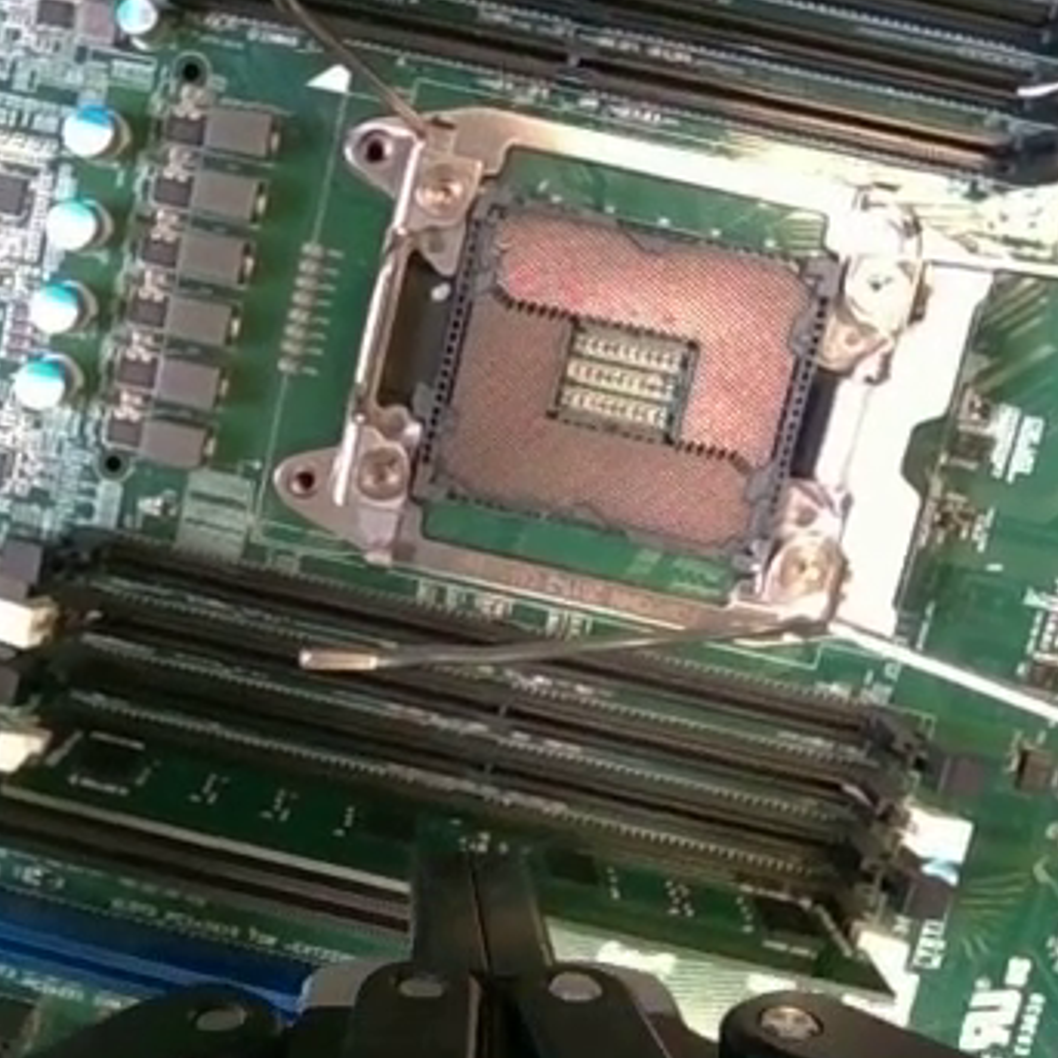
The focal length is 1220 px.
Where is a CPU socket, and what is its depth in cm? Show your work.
Pixel: (646, 393)
Opposite edges: (368, 318), (907, 435)
Size in the image = sqrt((907 - 368)**2 + (435 - 318)**2) = 552 px
Actual size ~ 8.6 cm
Depth = focal length * actual size / size in the image = 1220 * 8.6 / 552 = 19.0 cm
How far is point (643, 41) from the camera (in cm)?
19.3
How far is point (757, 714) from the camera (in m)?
0.200
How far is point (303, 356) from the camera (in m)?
0.203
